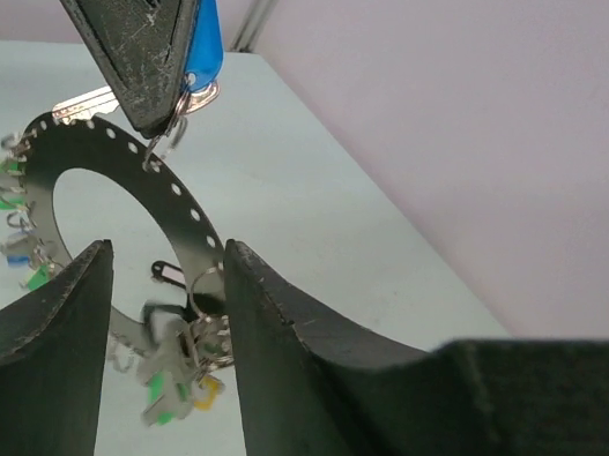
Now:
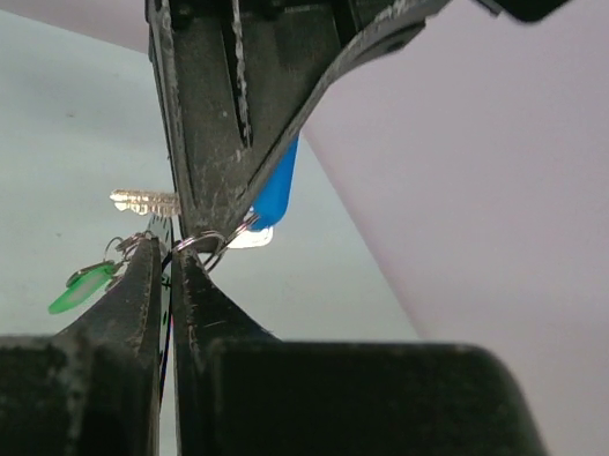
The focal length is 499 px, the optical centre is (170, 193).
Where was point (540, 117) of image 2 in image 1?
[513, 9]
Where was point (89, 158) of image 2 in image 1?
hidden
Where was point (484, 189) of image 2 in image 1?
[474, 96]
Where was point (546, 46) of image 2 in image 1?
out of view
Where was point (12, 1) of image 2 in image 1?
out of view
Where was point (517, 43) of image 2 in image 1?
out of view
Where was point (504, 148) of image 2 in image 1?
[485, 50]
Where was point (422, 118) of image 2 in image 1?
[398, 40]
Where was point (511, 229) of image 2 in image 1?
[509, 129]
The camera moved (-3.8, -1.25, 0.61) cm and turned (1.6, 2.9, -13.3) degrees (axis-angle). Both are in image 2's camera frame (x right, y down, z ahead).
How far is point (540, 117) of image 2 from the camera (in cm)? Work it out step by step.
Match in image 1: (513, 9)
Lens distortion: small
Without the rotation = (513, 9) rotated by (-1.6, -2.9, 13.3) degrees = (505, 108)
Shift in x = 505 - 540 = -35 px
Pixels from centre = 505 - 170 = 335 px
Depth = (focal length · move right - pixels from centre · move ahead) / shift = (499 · (-3.8) - 335 · 0.61) / (-35) = (-1896.2 - 204.35) / (-35) = -2100.55 / (-35) = 60.0 cm
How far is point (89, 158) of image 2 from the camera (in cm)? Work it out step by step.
Match in image 1: hidden, so can't triangulate
Depth by eye ≈ 55.1 cm
